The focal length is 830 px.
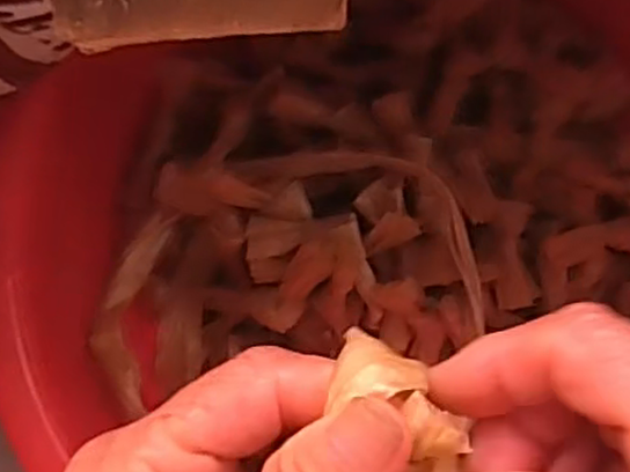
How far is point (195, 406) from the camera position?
7.06 inches

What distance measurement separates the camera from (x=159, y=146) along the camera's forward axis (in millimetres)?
398

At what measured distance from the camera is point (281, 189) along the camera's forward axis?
37.5 centimetres

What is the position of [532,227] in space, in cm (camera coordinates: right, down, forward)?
(10.9, -0.5, 40.6)

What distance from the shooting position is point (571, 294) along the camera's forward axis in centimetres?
39.0

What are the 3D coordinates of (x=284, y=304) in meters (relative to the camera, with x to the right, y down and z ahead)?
(-0.013, 0.031, 0.376)

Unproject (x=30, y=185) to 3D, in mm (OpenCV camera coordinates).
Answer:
(-99, -18, 304)

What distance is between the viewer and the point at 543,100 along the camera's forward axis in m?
0.386

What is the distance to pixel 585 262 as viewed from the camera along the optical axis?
15.37 inches

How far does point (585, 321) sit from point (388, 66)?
267 mm

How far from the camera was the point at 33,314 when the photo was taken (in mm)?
307

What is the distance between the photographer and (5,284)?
0.299 meters

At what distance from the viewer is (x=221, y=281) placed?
0.414 meters

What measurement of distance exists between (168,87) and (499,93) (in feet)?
0.517

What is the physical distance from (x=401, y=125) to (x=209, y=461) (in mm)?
231
